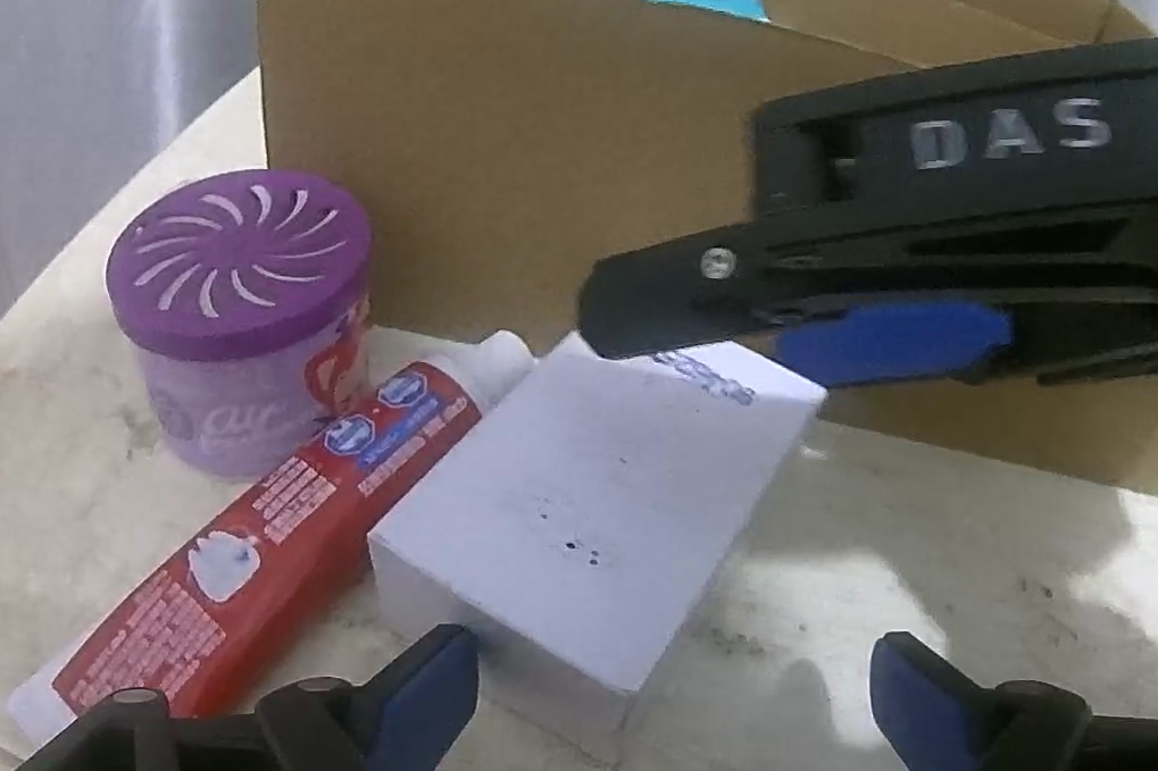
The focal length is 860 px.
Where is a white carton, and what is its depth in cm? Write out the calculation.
Position in the image: (592, 492)
Endpoints: (468, 435), (715, 578)
Size in the image = √((715 - 468)² + (578 - 435)²) = 285 px
Physical size ≈ 5.7 cm
Depth = focal length · physical size / size in the image = 860 · 5.7 / 285 = 17.2 cm
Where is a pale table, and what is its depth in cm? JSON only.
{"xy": [958, 584], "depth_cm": 22.0}
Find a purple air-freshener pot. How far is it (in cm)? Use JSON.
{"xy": [241, 310], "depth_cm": 16.7}
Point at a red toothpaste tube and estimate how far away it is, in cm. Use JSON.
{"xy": [263, 525], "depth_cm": 16.7}
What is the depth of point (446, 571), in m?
0.151
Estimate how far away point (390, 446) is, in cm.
18.4
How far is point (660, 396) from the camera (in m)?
0.187
